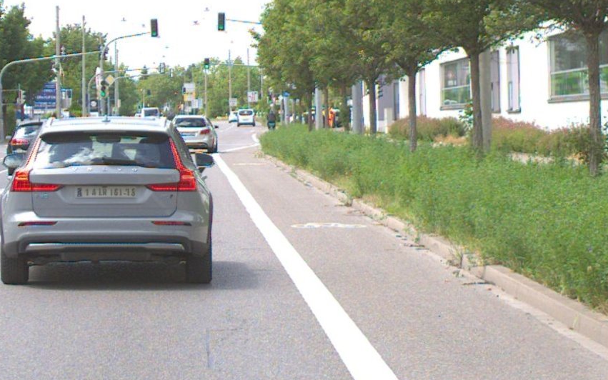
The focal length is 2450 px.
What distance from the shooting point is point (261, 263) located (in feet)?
82.6

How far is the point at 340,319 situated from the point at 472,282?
4.13 metres

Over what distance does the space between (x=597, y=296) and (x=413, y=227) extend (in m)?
13.6

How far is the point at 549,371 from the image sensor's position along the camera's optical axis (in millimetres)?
14654

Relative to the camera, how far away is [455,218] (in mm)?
27059

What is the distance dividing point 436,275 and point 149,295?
3895mm

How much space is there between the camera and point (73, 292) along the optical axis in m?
20.8

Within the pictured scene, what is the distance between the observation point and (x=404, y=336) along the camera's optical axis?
16892 millimetres

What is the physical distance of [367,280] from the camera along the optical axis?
74.6ft

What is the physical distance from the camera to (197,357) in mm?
15301

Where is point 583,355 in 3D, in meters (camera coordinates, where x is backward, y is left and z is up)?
(-15.55, -1.76, -1.04)

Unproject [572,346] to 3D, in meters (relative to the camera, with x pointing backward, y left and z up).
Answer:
(-16.13, -1.76, -1.02)

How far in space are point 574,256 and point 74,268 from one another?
4754 millimetres

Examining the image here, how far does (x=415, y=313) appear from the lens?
18808mm

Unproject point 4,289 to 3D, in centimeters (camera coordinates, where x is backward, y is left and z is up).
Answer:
(-2119, 260, -86)

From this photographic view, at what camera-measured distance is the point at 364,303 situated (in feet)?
64.8
